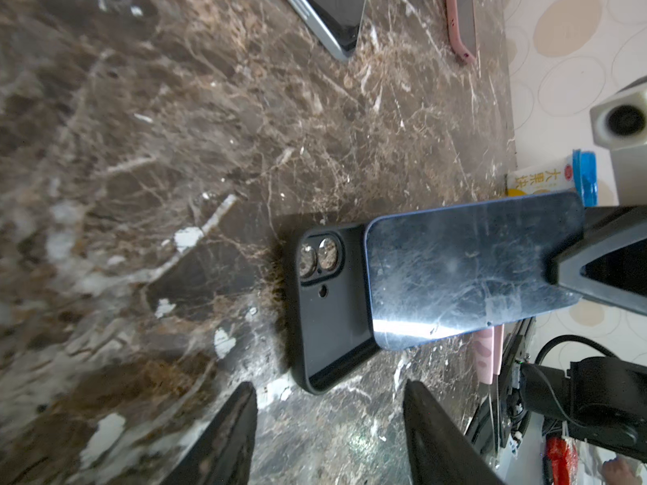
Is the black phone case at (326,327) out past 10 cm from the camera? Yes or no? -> Yes.
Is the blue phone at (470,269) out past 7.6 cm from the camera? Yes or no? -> Yes.
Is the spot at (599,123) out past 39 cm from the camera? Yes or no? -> No.
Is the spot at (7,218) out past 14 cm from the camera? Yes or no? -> No.
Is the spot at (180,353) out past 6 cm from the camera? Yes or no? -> Yes.
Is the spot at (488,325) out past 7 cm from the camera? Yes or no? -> Yes.
